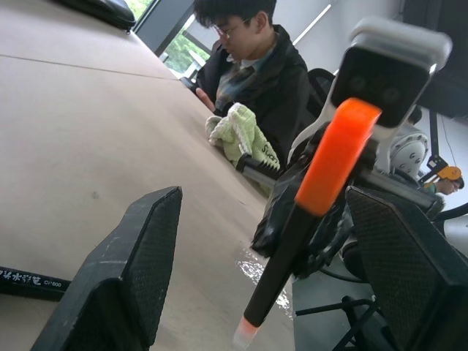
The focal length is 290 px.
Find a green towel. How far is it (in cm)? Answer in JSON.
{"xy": [236, 133], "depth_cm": 50.4}
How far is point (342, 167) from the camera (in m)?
0.083
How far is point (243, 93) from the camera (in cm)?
91.8
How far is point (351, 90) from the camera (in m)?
0.149
